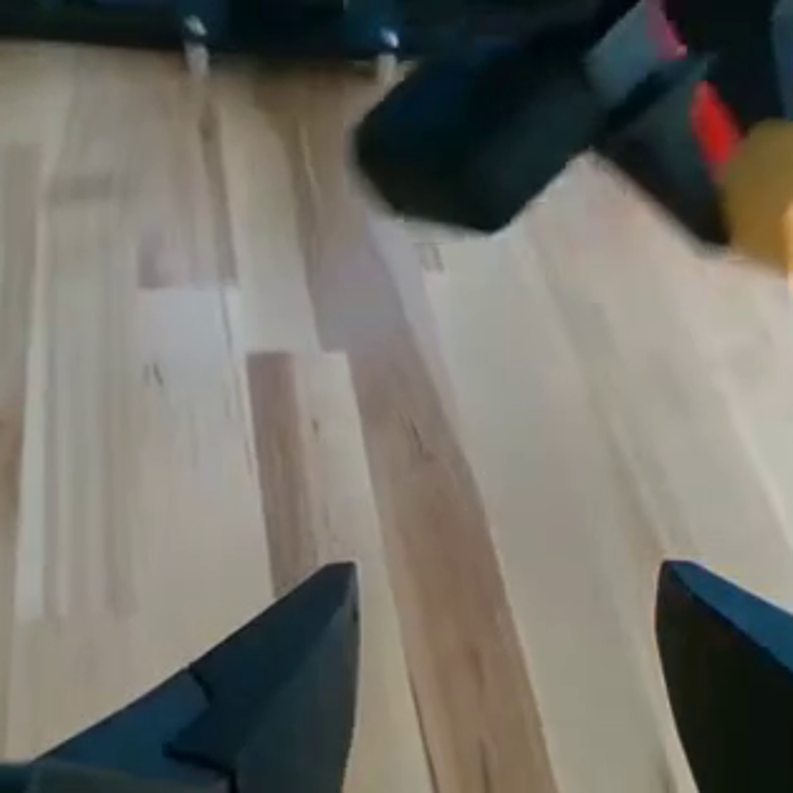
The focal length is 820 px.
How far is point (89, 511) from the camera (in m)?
0.303
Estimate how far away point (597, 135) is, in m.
0.210
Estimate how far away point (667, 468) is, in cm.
36.9
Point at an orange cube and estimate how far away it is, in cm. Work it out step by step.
Position in the image: (789, 195)
Opposite edges: (785, 122), (785, 274)
Size in pixels = 274 - 122 = 152 px
Physical size ≈ 4.4 cm
Distance = focal length · physical size / size in pixels = 820 · 4.4 / 152 = 23.7 cm
